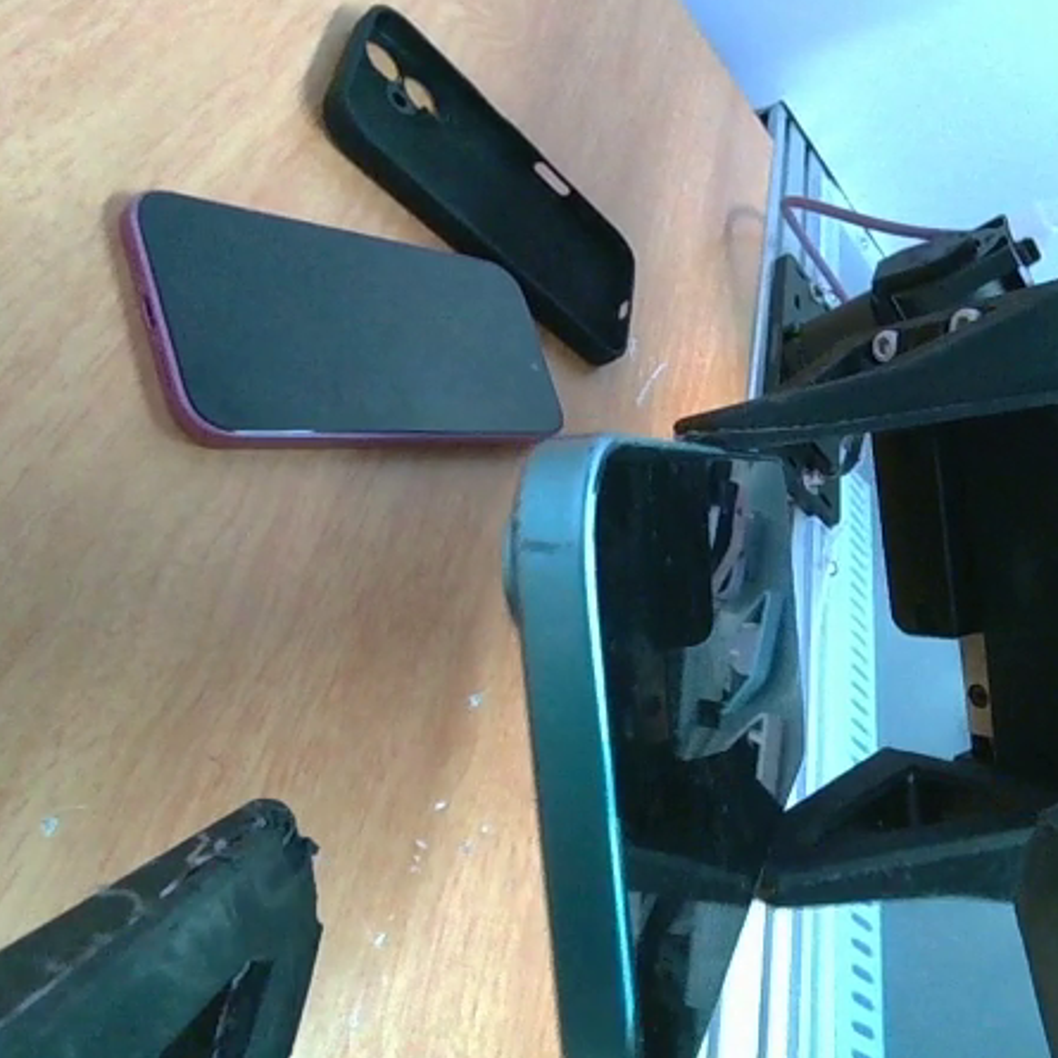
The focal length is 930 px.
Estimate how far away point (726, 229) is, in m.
0.58
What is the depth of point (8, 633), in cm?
18.8
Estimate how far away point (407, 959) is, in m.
0.24
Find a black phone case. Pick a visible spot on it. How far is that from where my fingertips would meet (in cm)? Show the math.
Where the fingertips would meet: at (671, 855), depth ≈ 9.5 cm
Black phone case: at (452, 162), depth ≈ 35.9 cm
Ahead = object depth − fingertip depth = 35.9 − 9.5 = 26.4 cm
Right of the fingertips ≈ -8.3 cm
Down from the fingertips ≈ -17.4 cm
Straight-line distance = √(ahead² + right² + down²) = √(26.4² + (-8.3)² + (-17.4)²) = 32.7 cm
